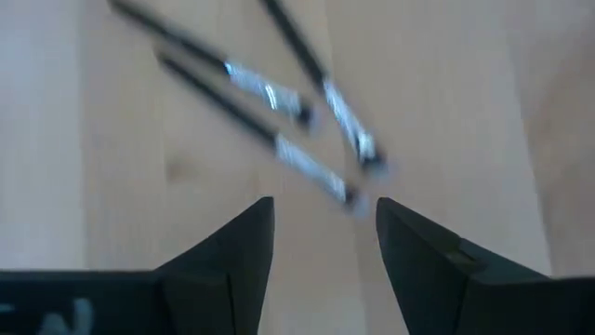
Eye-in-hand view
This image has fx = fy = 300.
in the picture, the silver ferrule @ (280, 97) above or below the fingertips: Above.
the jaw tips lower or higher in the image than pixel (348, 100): Lower.
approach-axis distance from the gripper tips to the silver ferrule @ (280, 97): 7.0 cm.
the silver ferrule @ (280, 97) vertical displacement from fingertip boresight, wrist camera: Up by 3.4 cm.
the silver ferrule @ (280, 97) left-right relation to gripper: Left.
